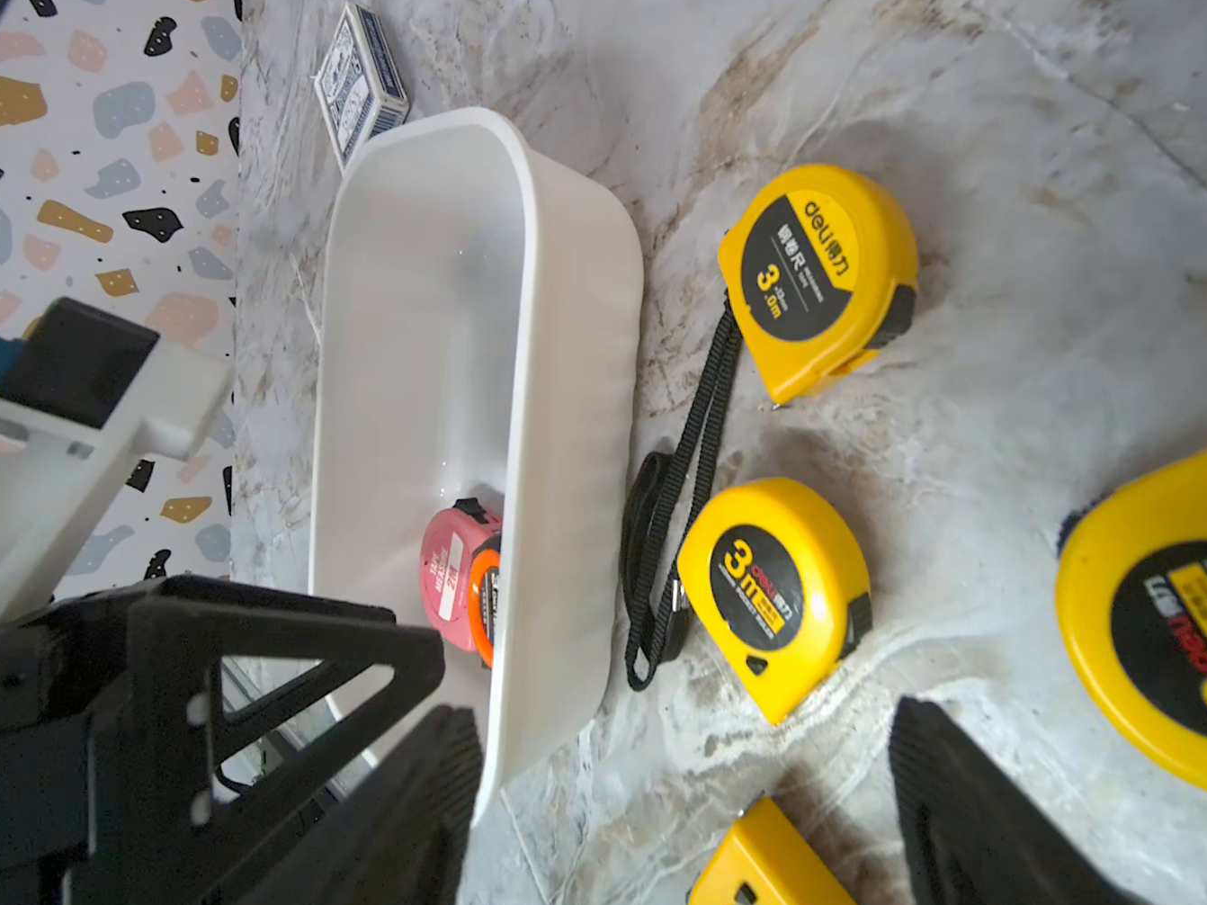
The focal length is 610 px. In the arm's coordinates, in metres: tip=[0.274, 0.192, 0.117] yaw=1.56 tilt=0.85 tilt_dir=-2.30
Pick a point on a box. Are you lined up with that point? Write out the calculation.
Box: at (360, 90)
Where the gripper would land if lowered vertically: (927, 595)
Offset right in the picture ≈ -0.332 m
Offset up in the picture ≈ 0.238 m
Picture right, in the arm's axes = (cos(yaw), sin(yaw)) = (cos(1.56), sin(1.56)) = (0.011, 1.000)
Picture up, in the arm's axes = (-sin(yaw), cos(yaw)) = (-1.000, 0.011)
Move = offset right × picture right + offset up × picture up = -0.332 × (0.011, 1.000) + 0.238 × (-1.000, 0.011) = (-0.242, -0.329) m
Target = tip + move = (0.274, 0.192) + (-0.242, -0.329) = (0.032, -0.137) m
Distance to move = √((-0.242)² + (-0.329)²) = 0.408 m
Lined up (within 0.02 m)? 0.408 ≥ 0.02, so no
